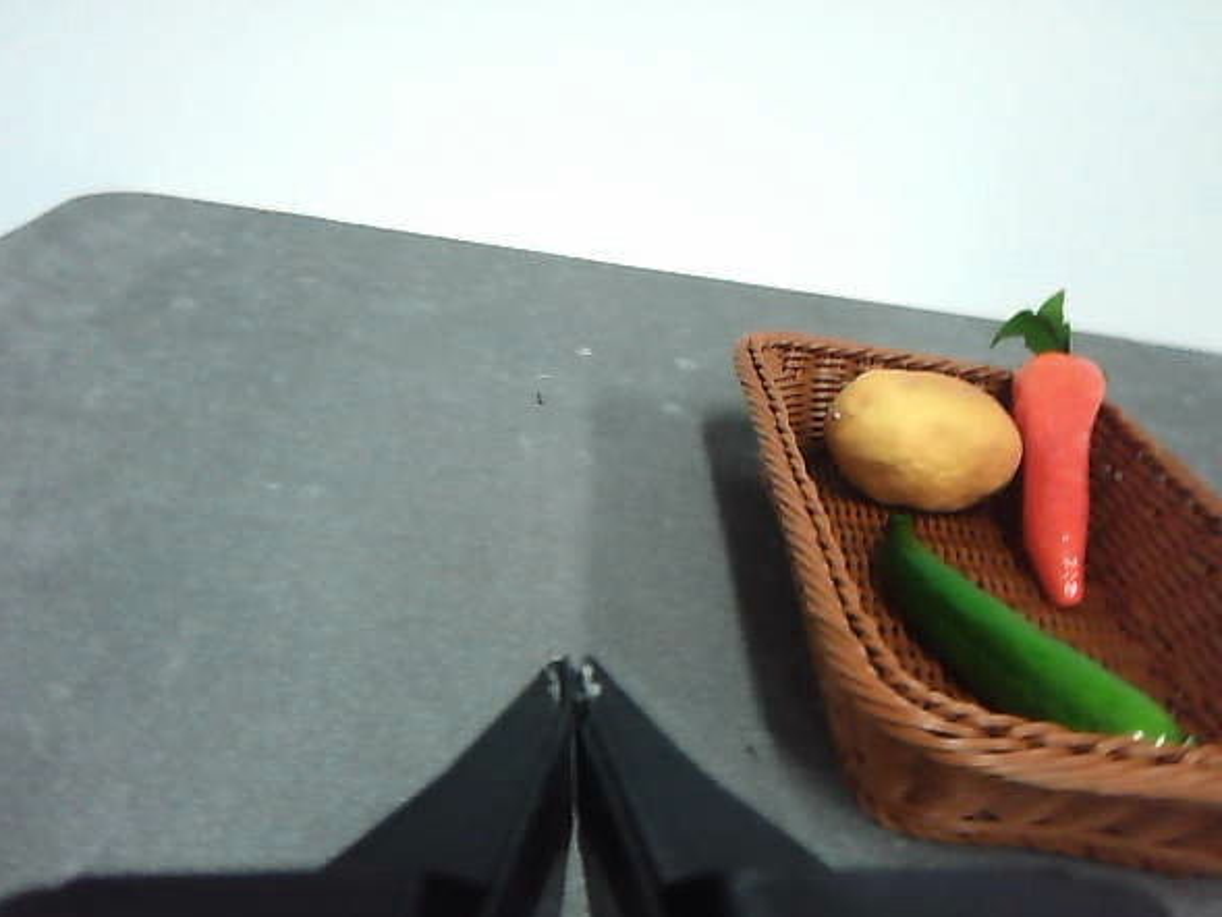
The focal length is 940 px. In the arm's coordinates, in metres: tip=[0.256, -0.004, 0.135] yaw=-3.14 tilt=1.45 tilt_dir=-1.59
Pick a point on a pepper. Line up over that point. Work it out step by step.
Pepper: pixel (1013, 650)
Going straight down, the gripper lands: below the image
Offset right in the image ~ 0.163 m
Offset up in the image ~ 0.151 m
Image right, in the arm's axes = (cos(yaw), sin(yaw)) = (cos(-3.14), sin(-3.14)) = (-1.000, -0.002)
Image up, in the arm's axes = (-sin(yaw), cos(yaw)) = (0.002, -1.000)
Move = offset right * image right + offset up * image up = 0.163 * (-1.000, -0.002) + 0.151 * (0.002, -1.000) = (-0.163, -0.151) m
New position = tip + move = (0.256, -0.004) + (-0.163, -0.151) = (0.093, -0.155) m
Length of the move = sqrt((-0.163)**2 + (-0.151)**2) = 0.222 m
Lined up already (within 0.02 m)? 0.222 >= 0.02, so no
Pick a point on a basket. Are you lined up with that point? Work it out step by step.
Basket: pixel (872, 685)
Going straight down, the gripper lands: below the image
Offset right in the image ~ 0.091 m
Offset up in the image ~ 0.093 m
Image right, in the arm's axes = (cos(yaw), sin(yaw)) = (cos(-3.14), sin(-3.14)) = (-1.000, -0.002)
Image up, in the arm's axes = (-sin(yaw), cos(yaw)) = (0.002, -1.000)
Move = offset right * image right + offset up * image up = 0.091 * (-1.000, -0.002) + 0.093 * (0.002, -1.000) = (-0.091, -0.093) m
New position = tip + move = (0.256, -0.004) + (-0.091, -0.093) = (0.165, -0.097) m
Length of the move = sqrt((-0.091)**2 + (-0.093)**2) = 0.130 m
Lined up (within 0.02 m)? 0.130 >= 0.02, so no
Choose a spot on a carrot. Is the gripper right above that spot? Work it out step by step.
Carrot: pixel (1061, 474)
Going straight down, the gripper lands: below the image
Offset right in the image ~ 0.226 m
Offset up in the image ~ 0.267 m
Image right, in the arm's axes = (cos(yaw), sin(yaw)) = (cos(-3.14), sin(-3.14)) = (-1.000, -0.002)
Image up, in the arm's axes = (-sin(yaw), cos(yaw)) = (0.002, -1.000)
Move = offset right * image right + offset up * image up = 0.226 * (-1.000, -0.002) + 0.267 * (0.002, -1.000) = (-0.225, -0.267) m
New position = tip + move = (0.256, -0.004) + (-0.225, -0.267) = (0.031, -0.271) m
Length of the move = sqrt((-0.225)**2 + (-0.267)**2) = 0.349 m
Lined up (within 0.02 m)? 0.349 >= 0.02, so no
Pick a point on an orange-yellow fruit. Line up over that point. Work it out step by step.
Orange-yellow fruit: pixel (924, 440)
Going straight down, the gripper lands: below the image
Offset right in the image ~ 0.161 m
Offset up in the image ~ 0.265 m
Image right, in the arm's axes = (cos(yaw), sin(yaw)) = (cos(-3.14), sin(-3.14)) = (-1.000, -0.002)
Image up, in the arm's axes = (-sin(yaw), cos(yaw)) = (0.002, -1.000)
Move = offset right * image right + offset up * image up = 0.161 * (-1.000, -0.002) + 0.265 * (0.002, -1.000) = (-0.160, -0.265) m
New position = tip + move = (0.256, -0.004) + (-0.160, -0.265) = (0.096, -0.269) m
Length of the move = sqrt((-0.160)**2 + (-0.265)**2) = 0.310 m
Lined up already (within 0.02 m)? 0.310 >= 0.02, so no
